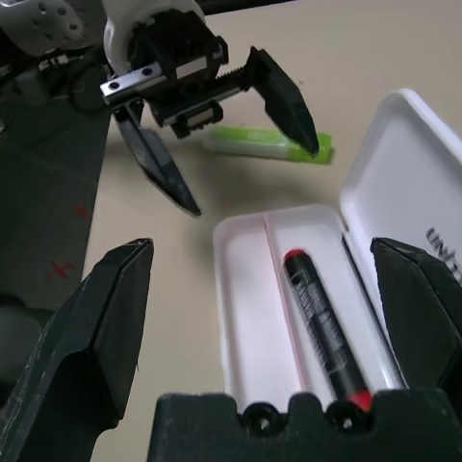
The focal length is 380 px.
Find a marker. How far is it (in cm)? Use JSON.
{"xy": [346, 380], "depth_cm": 17.8}
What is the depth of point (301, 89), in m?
0.40
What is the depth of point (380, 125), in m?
0.22
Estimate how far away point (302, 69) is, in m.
0.42
